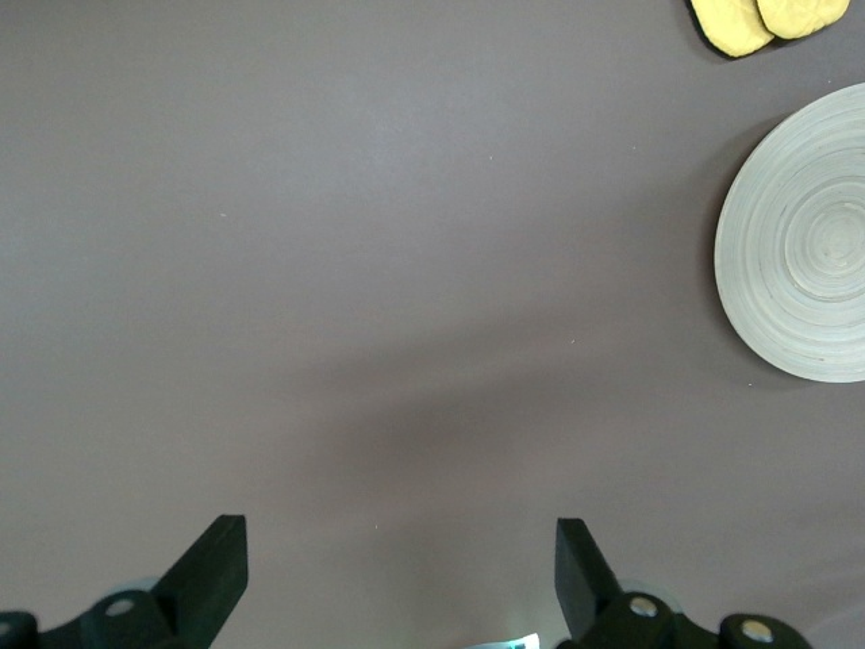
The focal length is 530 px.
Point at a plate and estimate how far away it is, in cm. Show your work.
Position in the image: (791, 226)
Opposite edges: (789, 116), (789, 372)
Span in pixels = 372 - 116 = 256 px
Physical span: about 26.6 cm
Depth = focal length * physical span / span in pixels = 530 * 26.6 / 256 = 55.1 cm
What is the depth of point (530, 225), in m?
0.547
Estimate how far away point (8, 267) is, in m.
0.545
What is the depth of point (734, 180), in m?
0.529
